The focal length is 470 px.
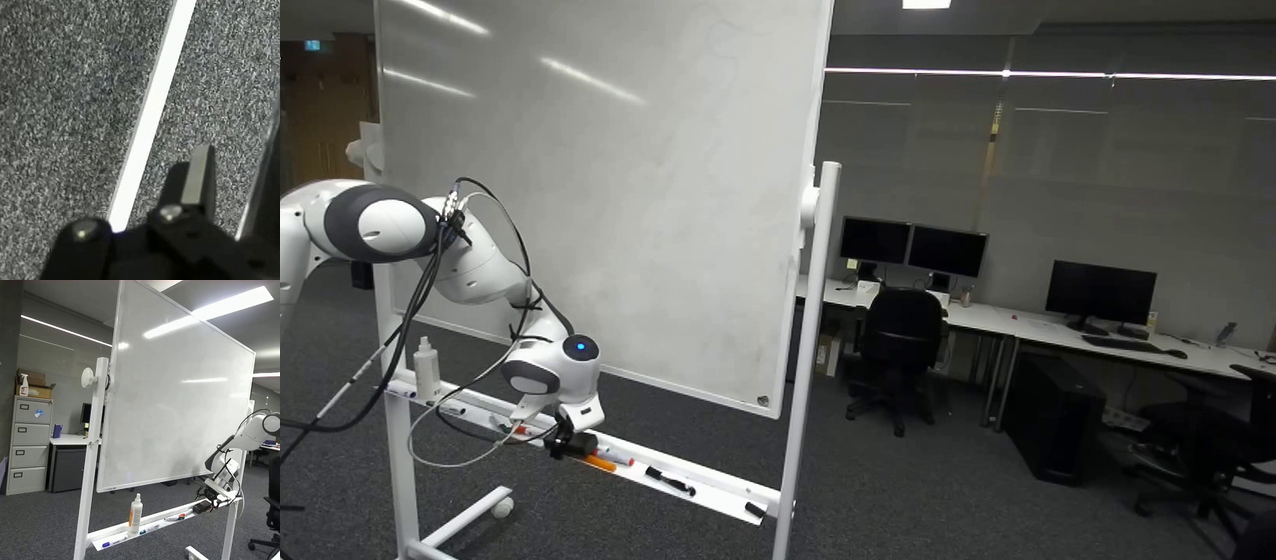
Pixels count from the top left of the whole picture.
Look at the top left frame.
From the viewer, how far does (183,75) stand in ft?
3.14

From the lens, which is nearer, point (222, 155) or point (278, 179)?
point (278, 179)

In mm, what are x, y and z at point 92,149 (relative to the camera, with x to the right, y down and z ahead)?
(-85, 16, 951)

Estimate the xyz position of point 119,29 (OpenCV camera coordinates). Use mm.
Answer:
(-38, -212, 922)

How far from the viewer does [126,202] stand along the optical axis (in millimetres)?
812

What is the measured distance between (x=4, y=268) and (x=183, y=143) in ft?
1.31

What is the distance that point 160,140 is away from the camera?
0.97 m

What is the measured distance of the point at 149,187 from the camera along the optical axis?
3.210 ft

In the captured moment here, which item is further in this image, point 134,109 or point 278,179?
point 134,109

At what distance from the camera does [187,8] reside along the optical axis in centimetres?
77.5

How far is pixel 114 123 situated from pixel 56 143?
4.39 inches

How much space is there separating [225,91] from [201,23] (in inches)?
5.84

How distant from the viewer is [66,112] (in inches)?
36.72

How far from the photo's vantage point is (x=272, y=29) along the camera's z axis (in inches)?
38.12

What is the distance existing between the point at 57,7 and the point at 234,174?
482mm

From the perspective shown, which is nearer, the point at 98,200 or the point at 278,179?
the point at 278,179

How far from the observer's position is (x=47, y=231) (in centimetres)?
96.4

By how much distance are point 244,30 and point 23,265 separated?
623mm

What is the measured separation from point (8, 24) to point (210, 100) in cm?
40.0

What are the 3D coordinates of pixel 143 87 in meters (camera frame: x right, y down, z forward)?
(0.010, -0.103, 0.947)

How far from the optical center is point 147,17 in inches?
36.49
